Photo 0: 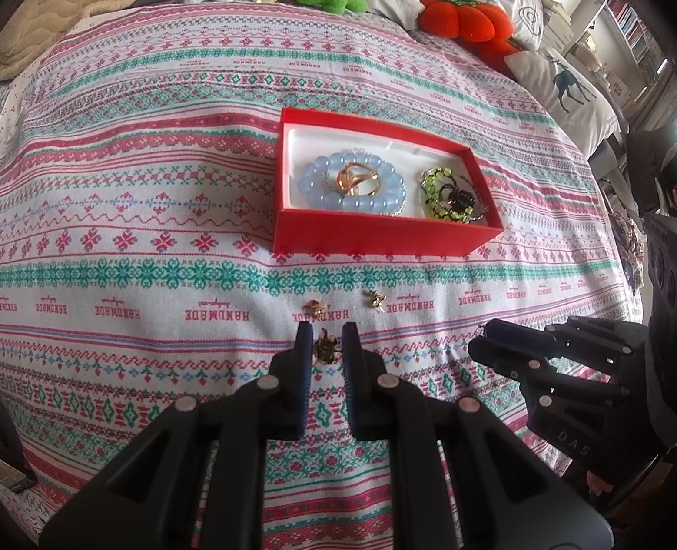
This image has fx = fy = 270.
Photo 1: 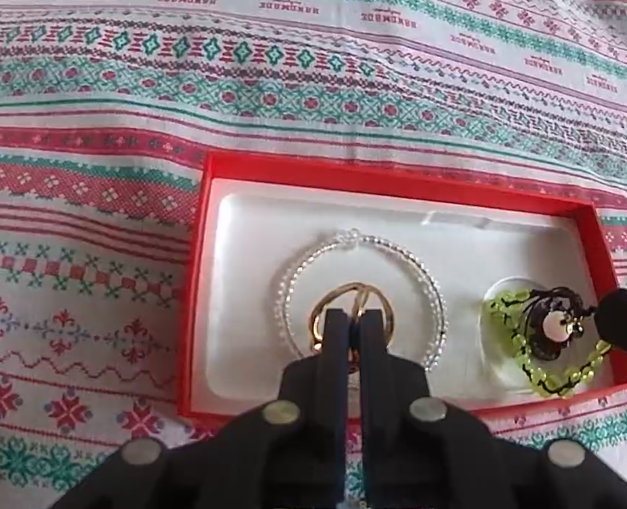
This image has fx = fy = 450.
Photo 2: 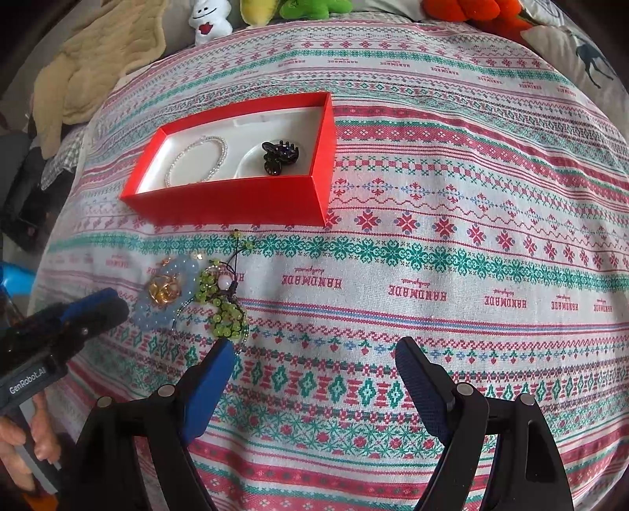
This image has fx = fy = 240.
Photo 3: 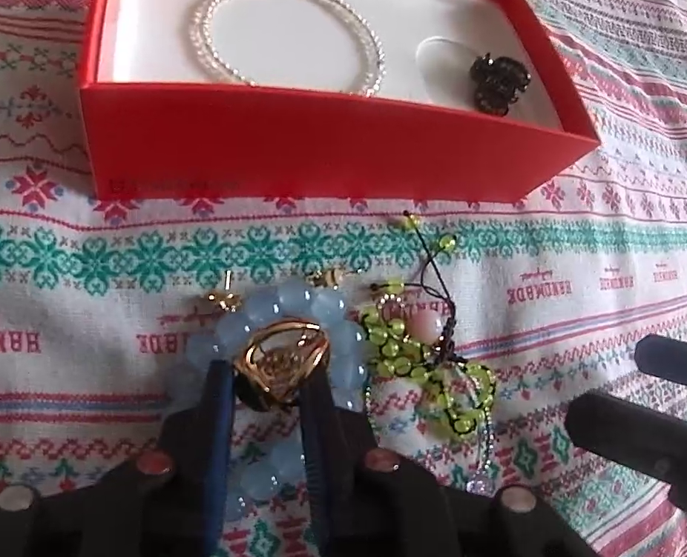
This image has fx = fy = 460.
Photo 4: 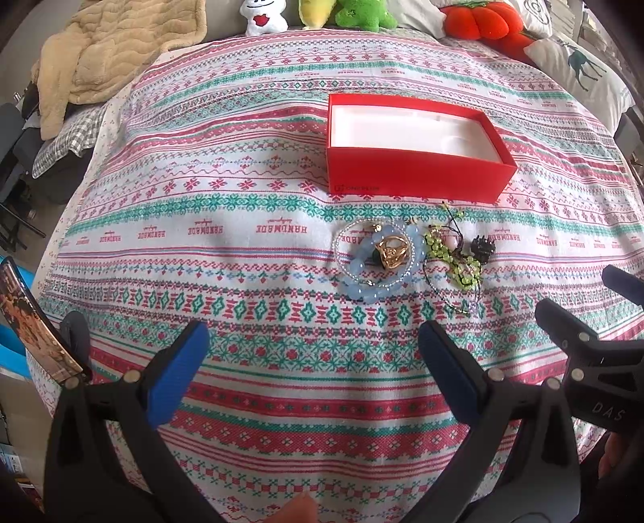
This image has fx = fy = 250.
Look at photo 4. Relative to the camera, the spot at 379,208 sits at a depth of 0.215 metres.
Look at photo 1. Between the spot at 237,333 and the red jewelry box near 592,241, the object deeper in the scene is the red jewelry box near 592,241.
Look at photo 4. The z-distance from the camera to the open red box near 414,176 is 0.197 metres.
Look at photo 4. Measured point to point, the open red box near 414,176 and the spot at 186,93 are 0.443 metres apart.
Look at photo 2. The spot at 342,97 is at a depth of 0.199 metres.
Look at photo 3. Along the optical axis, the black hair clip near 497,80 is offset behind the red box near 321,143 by 0.029 metres.
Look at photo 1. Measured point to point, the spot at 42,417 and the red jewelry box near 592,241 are 0.250 metres apart.
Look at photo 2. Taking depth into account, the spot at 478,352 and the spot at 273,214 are 0.175 metres apart.
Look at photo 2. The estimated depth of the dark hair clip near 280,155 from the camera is 0.143 metres.
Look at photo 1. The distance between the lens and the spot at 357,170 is 0.169 metres.
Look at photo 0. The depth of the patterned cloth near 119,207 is 0.138 metres.
